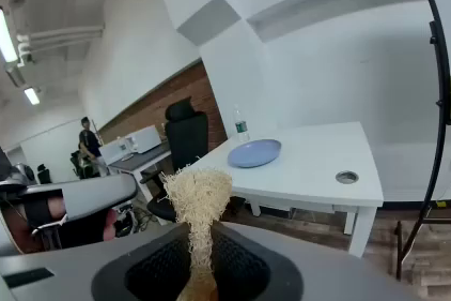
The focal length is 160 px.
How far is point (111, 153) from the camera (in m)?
1.760
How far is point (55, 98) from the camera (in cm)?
374.5
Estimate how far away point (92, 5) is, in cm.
173.8
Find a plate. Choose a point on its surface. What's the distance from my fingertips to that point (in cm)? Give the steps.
Where the fingertips would meet: pixel (192, 217), depth ~ 10.7 cm
Plate: pixel (258, 152), depth ~ 72.2 cm
Ahead = object depth - fingertip depth = 72.2 - 10.7 = 61.5 cm
Right of the fingertips ~ 26.1 cm
Down from the fingertips ~ -0.2 cm
Total distance = sqrt(ahead**2 + right**2 + down**2) = sqrt(61.5**2 + 26.1**2 + (-0.2)**2) = 66.8 cm
